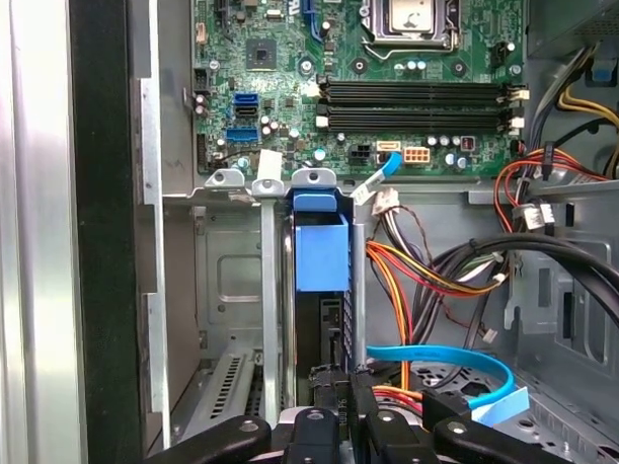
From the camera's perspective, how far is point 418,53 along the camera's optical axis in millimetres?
301

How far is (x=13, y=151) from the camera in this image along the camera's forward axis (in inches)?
12.14

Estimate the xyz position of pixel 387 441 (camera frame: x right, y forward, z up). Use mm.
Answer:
(19, 97, -51)

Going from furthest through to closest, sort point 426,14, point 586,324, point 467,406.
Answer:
point 426,14
point 586,324
point 467,406

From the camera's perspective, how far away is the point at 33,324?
0.316m

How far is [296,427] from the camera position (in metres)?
0.107

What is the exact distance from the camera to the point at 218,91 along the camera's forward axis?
0.970ft

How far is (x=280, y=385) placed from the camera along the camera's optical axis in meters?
0.169

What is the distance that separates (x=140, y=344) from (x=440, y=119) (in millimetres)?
255

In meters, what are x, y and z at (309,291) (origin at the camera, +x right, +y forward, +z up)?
(0.000, 0.162, -0.024)

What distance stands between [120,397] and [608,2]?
12.96 inches

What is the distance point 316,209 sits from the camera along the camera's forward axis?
0.514 feet

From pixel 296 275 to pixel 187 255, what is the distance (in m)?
0.153

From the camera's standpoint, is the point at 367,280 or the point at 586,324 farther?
the point at 367,280

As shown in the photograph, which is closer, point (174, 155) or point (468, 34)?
point (174, 155)

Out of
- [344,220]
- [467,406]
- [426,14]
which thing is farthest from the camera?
[426,14]

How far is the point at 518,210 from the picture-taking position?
11.39 inches

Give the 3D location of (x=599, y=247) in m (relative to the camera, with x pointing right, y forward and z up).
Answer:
(0.171, 0.231, -0.009)

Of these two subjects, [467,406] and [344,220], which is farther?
[344,220]

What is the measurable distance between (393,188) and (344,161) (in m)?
0.045

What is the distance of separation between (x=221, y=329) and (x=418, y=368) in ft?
0.519

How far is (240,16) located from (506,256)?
26.0 cm

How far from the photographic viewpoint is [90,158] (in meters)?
0.139
